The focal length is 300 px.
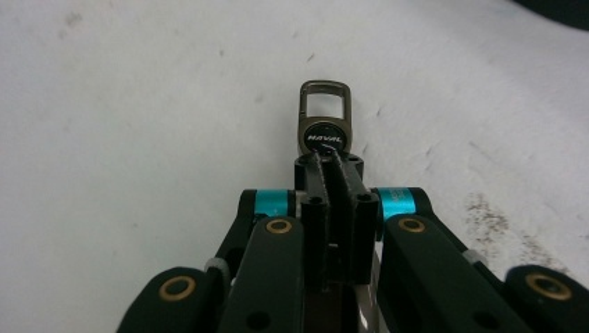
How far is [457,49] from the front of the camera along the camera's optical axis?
144 millimetres

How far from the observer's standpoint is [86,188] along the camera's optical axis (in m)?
0.14

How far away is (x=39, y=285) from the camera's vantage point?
5.12 inches

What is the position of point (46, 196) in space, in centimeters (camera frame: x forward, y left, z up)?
(13.8, 11.4, -1.3)

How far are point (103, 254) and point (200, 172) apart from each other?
55 mm

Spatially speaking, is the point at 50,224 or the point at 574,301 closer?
the point at 574,301

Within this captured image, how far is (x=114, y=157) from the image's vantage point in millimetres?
140

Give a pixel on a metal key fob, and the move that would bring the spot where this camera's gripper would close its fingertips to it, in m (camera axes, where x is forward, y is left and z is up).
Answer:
(327, 125), offset (-0.001, -0.003, 0.024)

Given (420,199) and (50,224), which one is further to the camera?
(50,224)

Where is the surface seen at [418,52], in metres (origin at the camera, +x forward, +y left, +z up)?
(0.144, -0.060, 0.056)

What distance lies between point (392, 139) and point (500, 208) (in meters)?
0.05

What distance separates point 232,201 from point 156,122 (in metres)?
0.05

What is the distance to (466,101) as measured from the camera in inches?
5.45

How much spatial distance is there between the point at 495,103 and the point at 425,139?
3.7cm

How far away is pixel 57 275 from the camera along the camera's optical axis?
5.15 inches

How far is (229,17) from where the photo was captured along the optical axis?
0.15 metres

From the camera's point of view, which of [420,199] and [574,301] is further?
[420,199]

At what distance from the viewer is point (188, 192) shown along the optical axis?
0.14m
